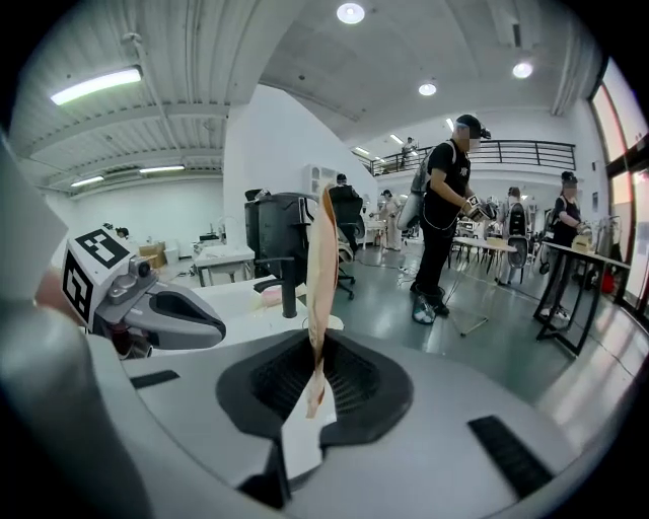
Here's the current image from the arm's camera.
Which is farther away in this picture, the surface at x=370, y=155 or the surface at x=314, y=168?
The surface at x=370, y=155.
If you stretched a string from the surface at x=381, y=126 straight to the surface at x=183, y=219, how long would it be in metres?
7.97 meters.
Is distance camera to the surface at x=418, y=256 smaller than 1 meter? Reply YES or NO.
NO.
